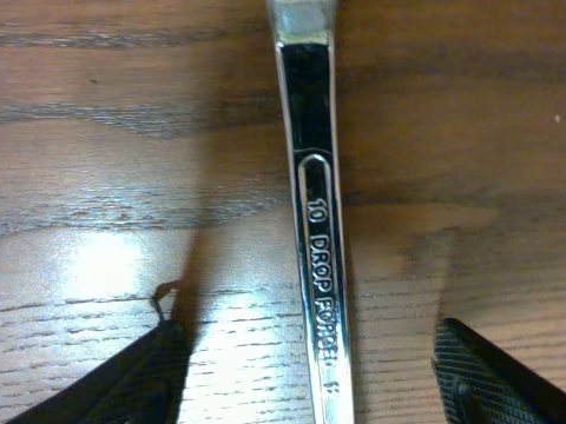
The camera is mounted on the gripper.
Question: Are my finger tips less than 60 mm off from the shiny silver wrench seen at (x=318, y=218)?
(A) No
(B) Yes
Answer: B

